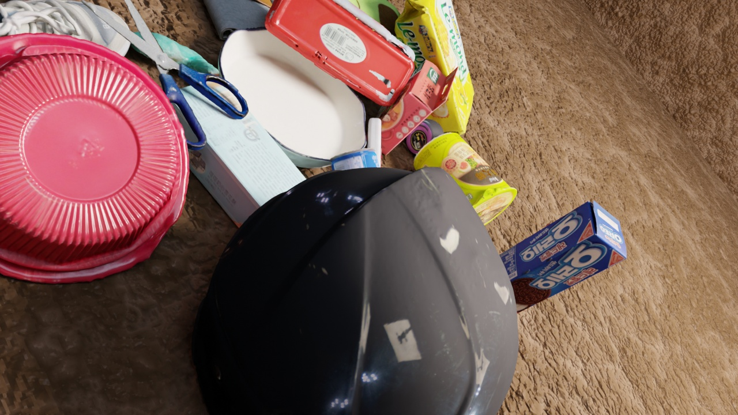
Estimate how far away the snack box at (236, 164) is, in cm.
54.5
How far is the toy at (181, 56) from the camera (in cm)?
57.4
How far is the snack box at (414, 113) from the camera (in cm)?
75.4
